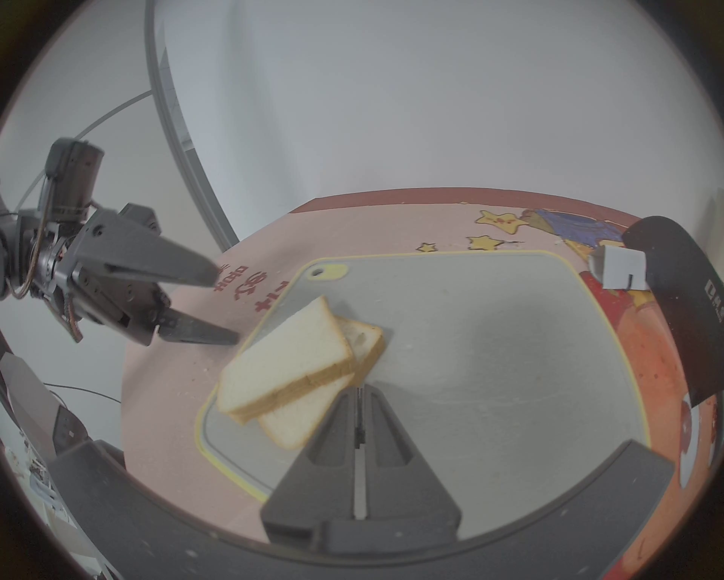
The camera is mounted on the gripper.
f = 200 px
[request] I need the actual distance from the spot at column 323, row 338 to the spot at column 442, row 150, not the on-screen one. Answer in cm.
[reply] Estimated: 40.5 cm.
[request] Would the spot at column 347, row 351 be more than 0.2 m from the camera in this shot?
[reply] No.
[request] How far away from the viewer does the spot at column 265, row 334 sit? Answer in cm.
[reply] About 14.5 cm.
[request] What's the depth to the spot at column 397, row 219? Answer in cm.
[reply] Approximately 26.5 cm.
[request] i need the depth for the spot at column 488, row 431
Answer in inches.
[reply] It's roughly 2.5 in from the lens.
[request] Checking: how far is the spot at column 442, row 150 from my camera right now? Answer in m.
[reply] It's 0.311 m away.
